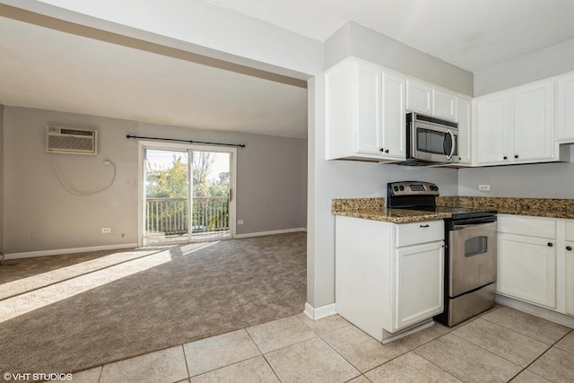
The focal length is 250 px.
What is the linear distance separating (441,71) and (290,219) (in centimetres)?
462

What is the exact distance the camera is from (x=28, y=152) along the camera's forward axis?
159 inches

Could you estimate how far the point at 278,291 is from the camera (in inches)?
110

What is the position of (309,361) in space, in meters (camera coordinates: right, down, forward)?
(0.15, 1.15, 1.66)

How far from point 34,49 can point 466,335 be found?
463 centimetres

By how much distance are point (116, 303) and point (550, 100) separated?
4.64 m

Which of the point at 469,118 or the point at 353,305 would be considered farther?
the point at 469,118

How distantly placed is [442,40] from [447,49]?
8.0 inches

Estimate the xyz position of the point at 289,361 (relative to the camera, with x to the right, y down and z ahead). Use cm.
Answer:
(2, 115, 167)

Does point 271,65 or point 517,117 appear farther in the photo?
point 517,117

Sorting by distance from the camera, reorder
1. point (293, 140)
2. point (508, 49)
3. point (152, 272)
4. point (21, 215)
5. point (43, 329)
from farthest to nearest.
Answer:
1. point (293, 140)
2. point (21, 215)
3. point (152, 272)
4. point (508, 49)
5. point (43, 329)

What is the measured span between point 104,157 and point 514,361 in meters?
5.93

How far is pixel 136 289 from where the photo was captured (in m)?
2.87

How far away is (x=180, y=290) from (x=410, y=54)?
3496mm

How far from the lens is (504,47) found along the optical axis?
243 cm

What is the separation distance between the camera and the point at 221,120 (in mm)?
4754

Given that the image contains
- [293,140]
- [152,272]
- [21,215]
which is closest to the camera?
[152,272]

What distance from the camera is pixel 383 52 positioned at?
222 centimetres

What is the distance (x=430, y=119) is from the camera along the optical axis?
2.43 metres

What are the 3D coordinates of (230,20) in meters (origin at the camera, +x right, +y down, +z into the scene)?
(-0.44, -1.31, 1.89)

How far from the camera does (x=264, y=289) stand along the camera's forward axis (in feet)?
9.43

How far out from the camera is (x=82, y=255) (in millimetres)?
4215
